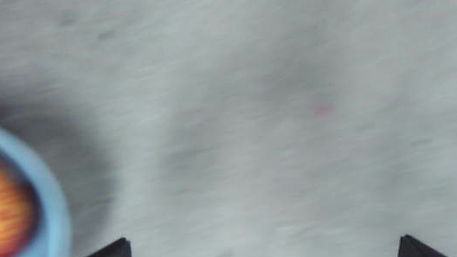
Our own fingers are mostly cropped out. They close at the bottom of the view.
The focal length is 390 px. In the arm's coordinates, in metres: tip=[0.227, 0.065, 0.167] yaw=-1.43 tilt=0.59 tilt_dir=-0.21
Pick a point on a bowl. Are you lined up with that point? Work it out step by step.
Bowl: at (46, 253)
Where the gripper would land: (214, 236)
Gap right in the image: about -0.095 m
Gap up in the image: about -0.010 m
Image right, in the arm's axes = (cos(yaw), sin(yaw)) = (cos(-1.43), sin(-1.43)) = (0.140, -0.990)
Image up, in the arm's axes = (-sin(yaw), cos(yaw)) = (0.990, 0.140)
Move = gap right * image right + gap up * image up = -0.095 * (0.140, -0.990) + (-0.010) * (0.990, 0.140) = (-0.023, 0.093) m
Target = tip + move = (0.227, 0.065) + (-0.023, 0.093) = (0.204, 0.158) m
Distance to move = sqrt((-0.023)^2 + 0.093^2) = 0.096 m
Lined up (within 0.02 m)? 0.096 >= 0.02, so no
